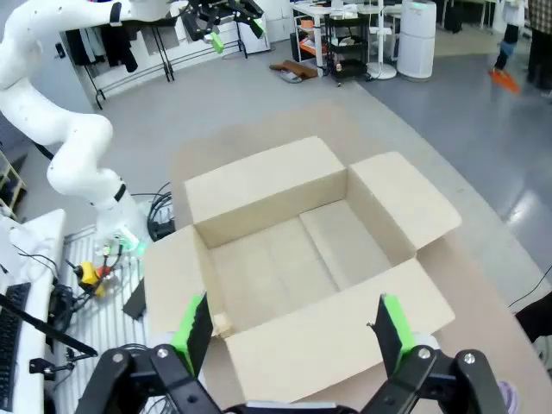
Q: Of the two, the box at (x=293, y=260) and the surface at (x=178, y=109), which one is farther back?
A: the surface at (x=178, y=109)
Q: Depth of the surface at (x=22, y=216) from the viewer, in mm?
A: 2330 mm
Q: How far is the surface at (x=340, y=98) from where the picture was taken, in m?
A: 2.700 m
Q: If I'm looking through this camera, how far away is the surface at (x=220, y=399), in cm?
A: 46.6 cm
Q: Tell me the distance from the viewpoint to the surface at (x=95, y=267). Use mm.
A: 858 mm
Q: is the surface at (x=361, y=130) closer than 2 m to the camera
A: yes
